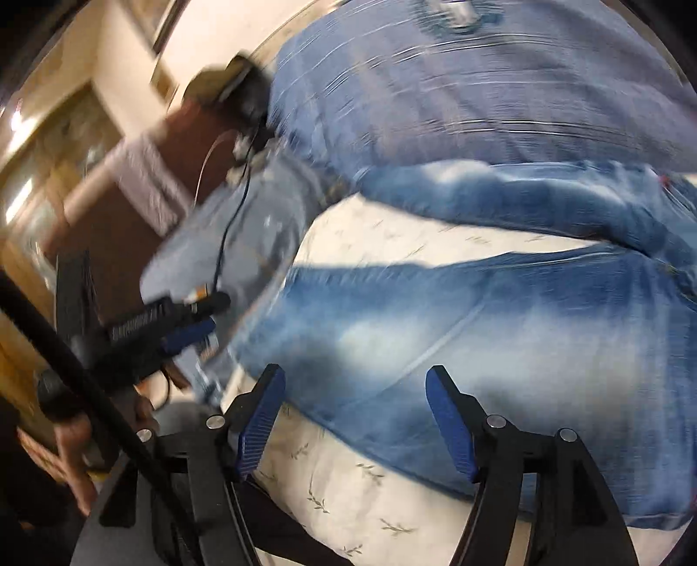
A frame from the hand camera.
When you look at this photo, can you tell me which of the two, the jeans near (501, 340) or the surface at (331, 303), is positioned farther away from the camera that took it?

The surface at (331, 303)

When you look at this photo, can you tell me which of the two, the bed sheet near (349, 501) or the surface at (445, 102), is positioned farther away from the camera that took it?

The surface at (445, 102)

When you look at this photo, can you tell me which of the two, the surface at (431, 519) or the surface at (213, 265), is positioned farther away from the camera that took it?

The surface at (213, 265)

